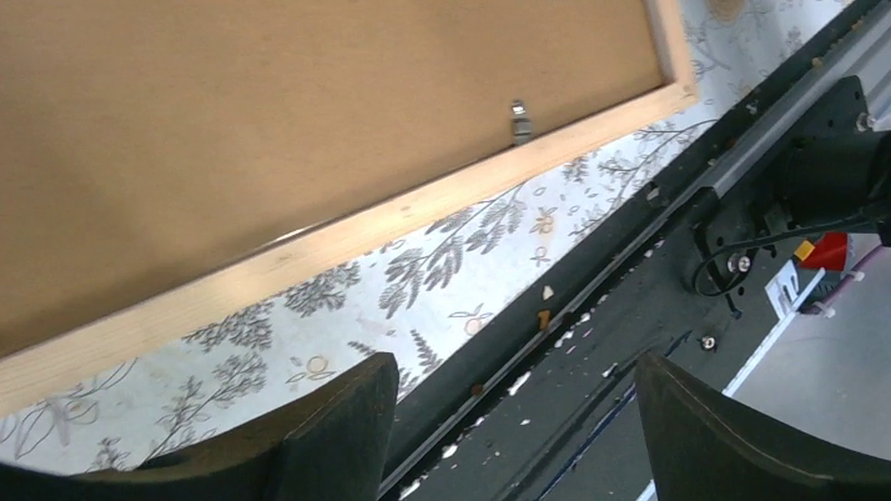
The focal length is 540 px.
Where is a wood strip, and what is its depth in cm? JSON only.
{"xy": [40, 371], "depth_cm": 17.1}
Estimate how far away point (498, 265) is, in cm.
26.5
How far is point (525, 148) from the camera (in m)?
0.25
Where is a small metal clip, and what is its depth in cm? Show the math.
Pixel: (522, 123)
Endpoints: (520, 100), (523, 142)
Apparent size = √((523 − 520)² + (142 − 100)²) = 42 px
Actual size ≈ 2.0 cm
Depth = focal length × actual size / apparent size = 540 × 2.0 / 42 = 25.7 cm
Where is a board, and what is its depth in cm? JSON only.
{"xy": [246, 128], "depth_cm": 20.0}
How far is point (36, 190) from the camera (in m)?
0.17
